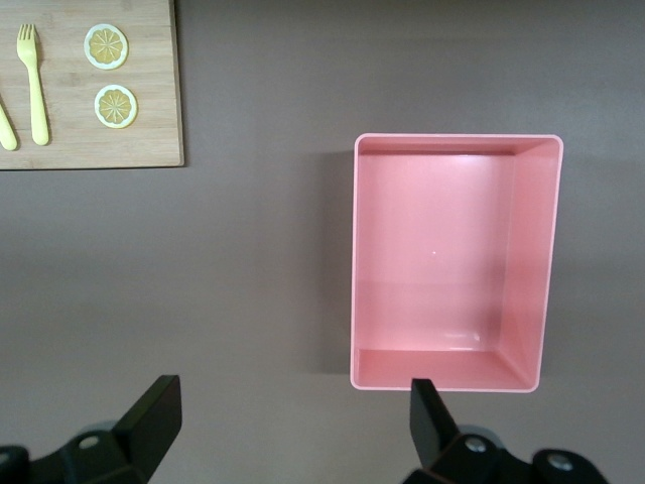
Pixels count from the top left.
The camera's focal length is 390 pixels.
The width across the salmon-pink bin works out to 0.259 m.
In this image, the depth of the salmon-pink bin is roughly 0.567 m.
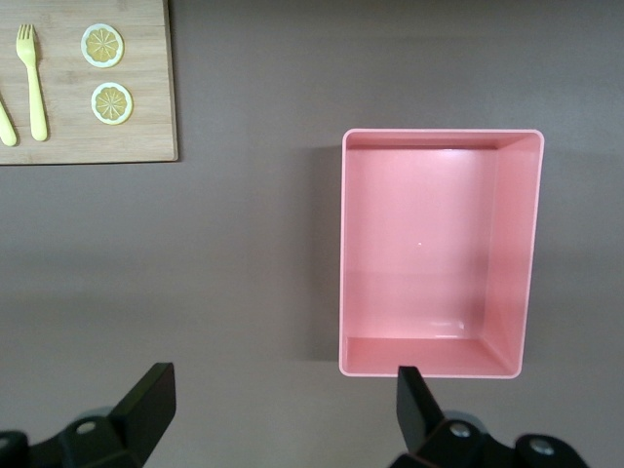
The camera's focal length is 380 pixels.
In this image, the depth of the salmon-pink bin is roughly 0.567 m.
